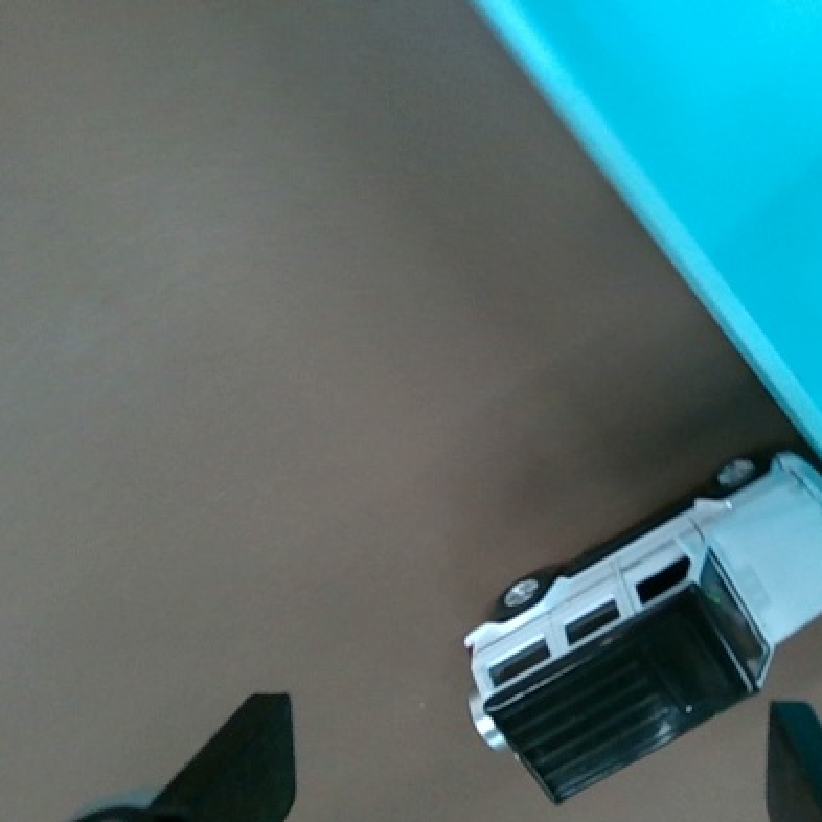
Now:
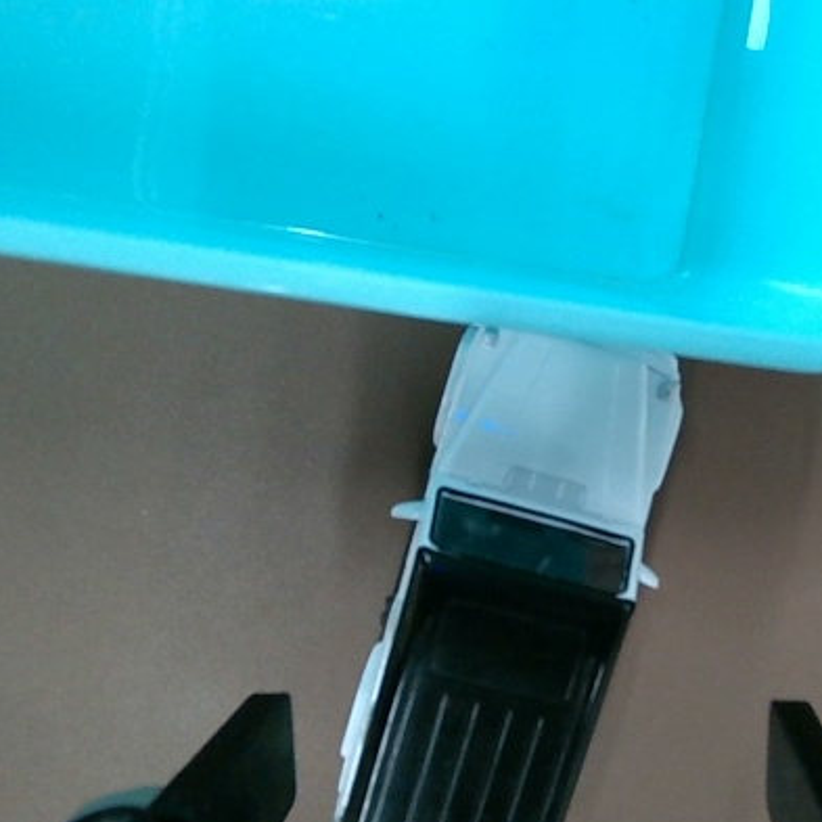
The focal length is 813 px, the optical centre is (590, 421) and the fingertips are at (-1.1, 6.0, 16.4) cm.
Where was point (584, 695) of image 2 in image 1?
[697, 715]
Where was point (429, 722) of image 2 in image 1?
[615, 669]
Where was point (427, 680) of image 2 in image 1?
[634, 648]
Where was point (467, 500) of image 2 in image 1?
[717, 568]
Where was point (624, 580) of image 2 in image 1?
[758, 672]
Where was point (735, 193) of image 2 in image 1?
out of view
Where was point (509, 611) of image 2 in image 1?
[701, 646]
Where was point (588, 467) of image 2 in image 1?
[775, 588]
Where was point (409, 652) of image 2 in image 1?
[642, 627]
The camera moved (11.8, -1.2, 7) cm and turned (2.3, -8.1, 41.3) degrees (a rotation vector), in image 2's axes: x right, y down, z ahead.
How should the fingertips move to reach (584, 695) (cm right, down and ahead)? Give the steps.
Match in image 1: (697, 715)
Lens distortion: small
Corrected for the turn = (697, 715) rotated by (-2.3, 8.1, -41.3) degrees = (1001, 570)
Shift in x = 1001 - 584 = 417 px
Pixels from centre = 1001 - 590 = 411 px
Depth = (focal length * move right - pixels from centre * move ahead) / shift = (813 * 11.8 - 411 * 7) / 417 = (9593.4 - 2877) / 417 = 6716.4 / 417 = 16.1 cm
Right of the camera = (x - centre x) * depth / focal length = (584 - 590) * 16.1 / 813 = -0.1 cm
Down from the camera = (y - centre y) * depth / focal length = (695 - 421) * 16.1 / 813 = 5.4 cm
Offset = (right, down, depth) - fingertips = (-0.1, 5.4, 16.1) - (-1.1, 6.0, 16.4) = (1.0, -0.6, -0.3) cm
If I closed now, would that point be between the fingertips? yes
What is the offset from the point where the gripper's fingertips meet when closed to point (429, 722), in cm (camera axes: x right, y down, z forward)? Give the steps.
Match in image 1: (615, 669)
Lens distortion: small
Corrected for the turn = (615, 669) rotated by (-2.3, 8.1, -41.3) degrees = (899, 588)
Shift in x = 899 - 429 = 470 px
Pixels from centre = 899 - 590 = 309 px
Depth = (focal length * move right - pixels from centre * move ahead) / shift = (813 * 11.8 - 309 * 7) / 470 = (9593.4 - 2163) / 470 = 7430.4 / 470 = 15.8 cm
Right of the camera = (x - centre x) * depth / focal length = (429 - 590) * 15.8 / 813 = -3.1 cm
Down from the camera = (y - centre y) * depth / focal length = (722 - 421) * 15.8 / 813 = 5.8 cm
Offset = (right, down, depth) - fingertips = (-3.1, 5.8, 15.8) - (-1.1, 6.0, 16.4) = (-2.0, -0.2, -0.6) cm
If I closed now, would that point be between the fingertips? maybe
